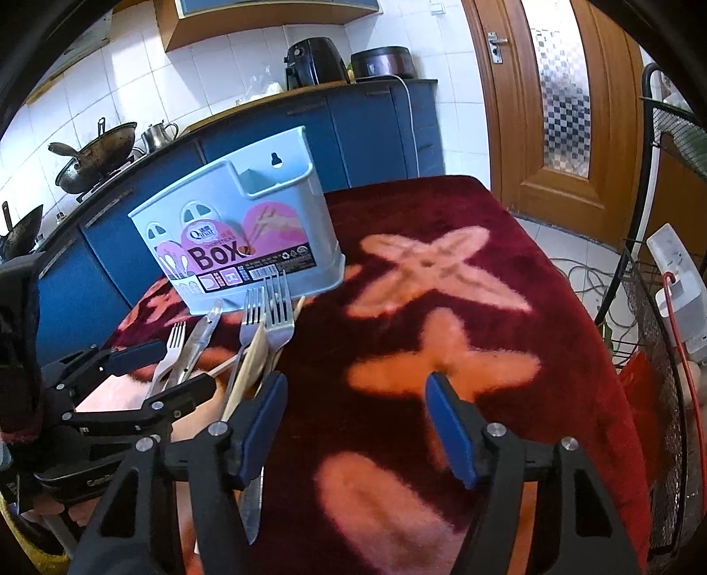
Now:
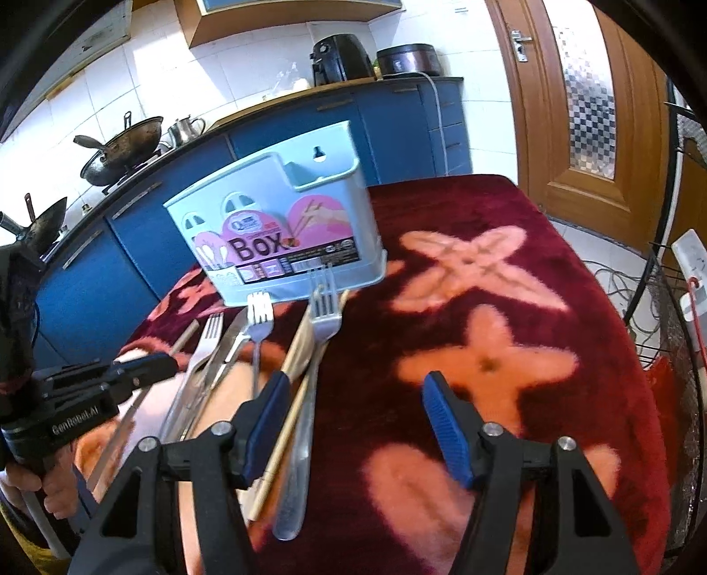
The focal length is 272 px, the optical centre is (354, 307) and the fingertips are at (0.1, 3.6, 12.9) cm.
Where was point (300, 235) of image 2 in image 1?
[255, 242]
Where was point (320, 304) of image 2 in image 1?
[275, 311]
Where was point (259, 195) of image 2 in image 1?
[215, 204]
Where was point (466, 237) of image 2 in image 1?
[427, 239]
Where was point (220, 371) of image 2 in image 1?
[180, 378]
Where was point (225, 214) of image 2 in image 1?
[183, 223]
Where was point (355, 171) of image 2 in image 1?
[308, 177]
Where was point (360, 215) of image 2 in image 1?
[315, 221]
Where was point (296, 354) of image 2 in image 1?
[250, 362]
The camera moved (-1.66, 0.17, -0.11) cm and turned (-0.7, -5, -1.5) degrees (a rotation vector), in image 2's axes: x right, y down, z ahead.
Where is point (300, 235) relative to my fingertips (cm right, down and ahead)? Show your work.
In image 1: (255, 242)
Lens distortion: too large to triangulate
Depth by eye ≈ 21.7 cm
Right of the camera ≈ -4.5 cm
Down from the camera ≈ -6.0 cm
From the fingertips = (right, down, depth) - fingertips = (-4.5, -6.0, 21.7) - (0.1, 3.6, 12.9) = (-4.6, -9.6, 8.8) cm
Between the fingers? no
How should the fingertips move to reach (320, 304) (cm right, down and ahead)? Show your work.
In image 1: (275, 311)
Lens distortion: too large to triangulate
Depth by eye ≈ 21.6 cm
Right of the camera = (x - centre x) · depth / focal length = (320 - 354) · 21.6 / 272 = -2.7 cm
Down from the camera = (y - centre y) · depth / focal length = (304 - 307) · 21.6 / 272 = -0.2 cm
From the fingertips = (right, down, depth) - fingertips = (-2.7, -0.2, 21.6) - (0.1, 3.6, 12.9) = (-2.8, -3.8, 8.7) cm
Between the fingers? no
